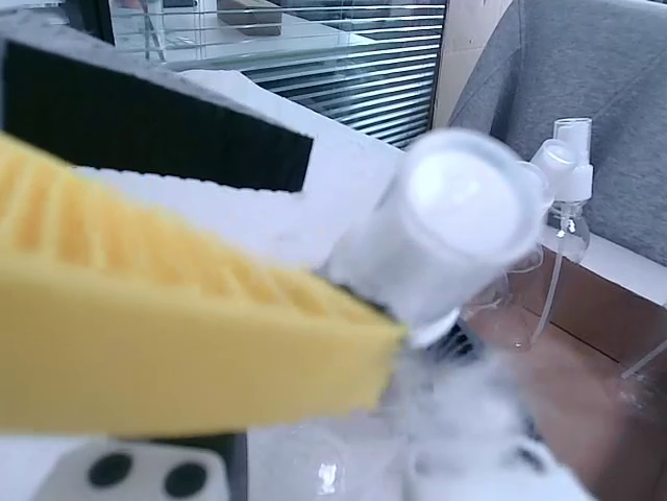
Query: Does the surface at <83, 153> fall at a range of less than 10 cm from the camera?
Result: Yes.
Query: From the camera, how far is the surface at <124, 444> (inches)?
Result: 3.9 in.
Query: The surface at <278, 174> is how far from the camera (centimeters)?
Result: 9.4 cm.
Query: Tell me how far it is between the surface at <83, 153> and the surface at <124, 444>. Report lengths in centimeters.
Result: 5.9 cm.
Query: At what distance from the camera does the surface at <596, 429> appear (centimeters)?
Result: 27.0 cm.
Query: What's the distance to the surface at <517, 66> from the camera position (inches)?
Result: 18.4 in.
